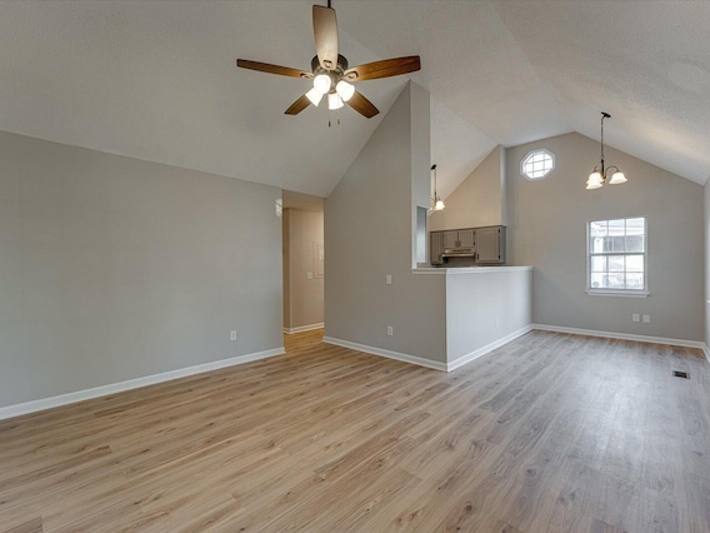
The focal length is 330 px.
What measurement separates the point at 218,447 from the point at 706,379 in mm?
5123

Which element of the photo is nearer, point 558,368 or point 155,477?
point 155,477

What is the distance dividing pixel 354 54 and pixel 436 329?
336 cm

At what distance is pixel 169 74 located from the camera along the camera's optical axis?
302 centimetres

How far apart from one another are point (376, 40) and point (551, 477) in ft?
13.6

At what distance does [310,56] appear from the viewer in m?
3.48

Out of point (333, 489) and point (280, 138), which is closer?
point (333, 489)

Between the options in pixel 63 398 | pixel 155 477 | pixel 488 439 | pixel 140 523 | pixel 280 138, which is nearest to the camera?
pixel 140 523

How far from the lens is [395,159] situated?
4.69 metres

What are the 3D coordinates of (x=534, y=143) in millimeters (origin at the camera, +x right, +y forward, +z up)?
(3515, 6724, 2431)

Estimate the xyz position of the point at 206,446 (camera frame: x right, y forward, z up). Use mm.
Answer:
(-1102, 2383, -1327)

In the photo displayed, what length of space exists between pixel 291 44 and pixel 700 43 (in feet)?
10.1

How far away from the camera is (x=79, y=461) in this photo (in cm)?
217

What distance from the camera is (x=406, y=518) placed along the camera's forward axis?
1.73 meters

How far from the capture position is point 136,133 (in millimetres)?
3333

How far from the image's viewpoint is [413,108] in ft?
14.9

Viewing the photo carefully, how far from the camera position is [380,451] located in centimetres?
235

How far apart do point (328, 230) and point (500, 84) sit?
10.6 ft

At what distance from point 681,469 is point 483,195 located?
5570mm

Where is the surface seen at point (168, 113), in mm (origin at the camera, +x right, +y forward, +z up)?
(-1950, 3325, 1591)

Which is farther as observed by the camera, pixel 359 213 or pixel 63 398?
pixel 359 213

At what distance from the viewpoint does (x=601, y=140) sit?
5.69m

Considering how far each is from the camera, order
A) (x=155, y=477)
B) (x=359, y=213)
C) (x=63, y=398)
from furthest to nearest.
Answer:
(x=359, y=213) → (x=63, y=398) → (x=155, y=477)
